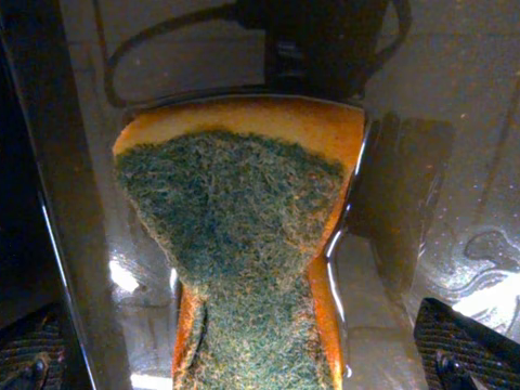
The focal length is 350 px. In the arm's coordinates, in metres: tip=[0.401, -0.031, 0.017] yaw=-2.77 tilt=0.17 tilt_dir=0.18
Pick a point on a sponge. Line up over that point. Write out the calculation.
Sponge: pixel (244, 238)
Going straight down, the gripper lands at: (239, 319)
Offset right in the image ≈ 0.001 m
Offset up in the image ≈ 0.024 m
Image right, in the arm's axes = (cos(yaw), sin(yaw)) = (cos(-2.77), sin(-2.77)) = (-0.932, -0.363)
Image up, in the arm's axes = (-sin(yaw), cos(yaw)) = (0.363, -0.932)
Move = offset right × image right + offset up × image up = 0.001 × (-0.932, -0.363) + 0.024 × (0.363, -0.932) = (0.008, -0.023) m
Target = tip + move = (0.401, -0.031) + (0.008, -0.023) = (0.409, -0.054) m
Distance to move = √(0.008² + (-0.023)²) = 0.024 m
Already lined up (within 0.02 m)? 0.024 ≥ 0.02, so no
